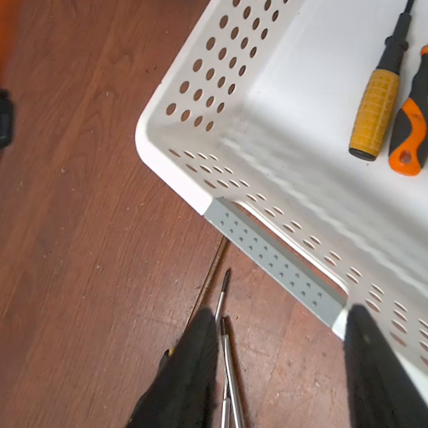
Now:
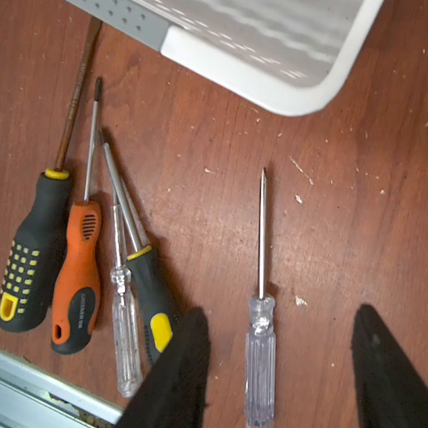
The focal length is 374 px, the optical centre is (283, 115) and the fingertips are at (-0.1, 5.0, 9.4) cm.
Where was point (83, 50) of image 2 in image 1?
[218, 242]
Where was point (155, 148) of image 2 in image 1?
[270, 348]
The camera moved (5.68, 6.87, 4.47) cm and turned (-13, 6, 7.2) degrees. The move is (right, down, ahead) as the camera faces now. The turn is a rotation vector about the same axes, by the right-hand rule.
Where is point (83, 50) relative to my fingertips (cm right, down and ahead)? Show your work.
Same point in image 1: (218, 242)
Lens distortion: small, but non-square pixels can throw off triangulation
Estimated depth ≈ 23.1 cm
Right of the camera ≈ -12.3 cm
Down from the camera ≈ -3.7 cm
From the fingertips = (right, down, depth) − fingertips = (-12.3, -3.7, 23.1) − (-0.1, 5.0, 9.4) = (-12.2, -8.7, 13.7) cm
Between the fingers? no
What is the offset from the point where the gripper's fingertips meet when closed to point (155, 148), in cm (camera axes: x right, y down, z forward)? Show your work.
Same point in image 1: (270, 348)
Lens distortion: small
With the camera's turn undone = (270, 348) rotated by (13, -6, -7.2) degrees = (255, 246)
Parallax in x = 255 − 155 = 100 px
Pixels from centre = 255 − 283 = -28 px
Depth = (focal length × move right − pixels from centre × move ahead) ÷ parallax = (374 × 5.68 − (-28) × 4.47) ÷ 100 = (2124.32 − (-125.16)) ÷ 100 = 2249.48 ÷ 100 = 22.5 cm
Right of the camera = (x − centre x) × depth ÷ focal length = (155 − 283) × 22.5 ÷ 374 = -7.7 cm
Down from the camera = (y − centre y) × depth ÷ focal length = (148 − 115) × 22.5 ÷ 374 = 2.0 cm
From the fingertips = (right, down, depth) − fingertips = (-7.7, 2.0, 22.5) − (-0.1, 5.0, 9.4) = (-7.6, -3.0, 13.1) cm
Between the fingers? no
